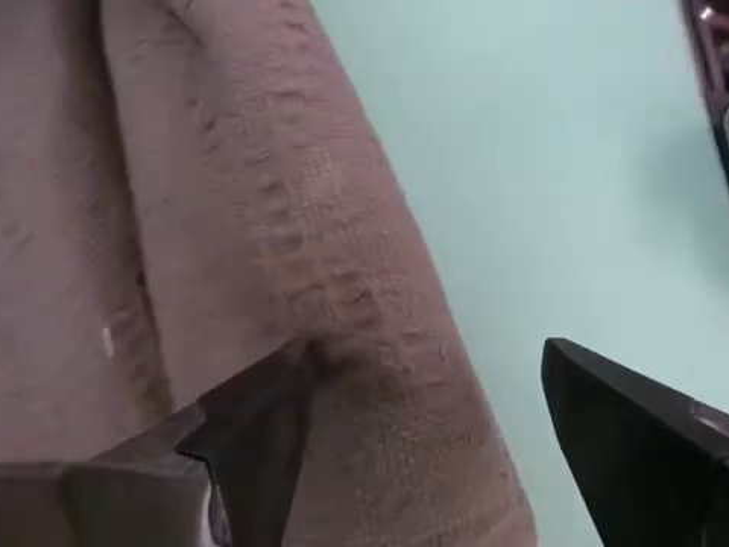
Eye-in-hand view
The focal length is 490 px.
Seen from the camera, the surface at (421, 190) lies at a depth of 19 cm.
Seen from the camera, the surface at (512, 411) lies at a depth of 18 cm.
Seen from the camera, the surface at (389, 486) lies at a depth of 11 cm.
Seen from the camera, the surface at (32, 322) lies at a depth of 14 cm.
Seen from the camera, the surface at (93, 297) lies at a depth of 15 cm.
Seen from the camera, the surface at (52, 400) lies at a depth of 14 cm.
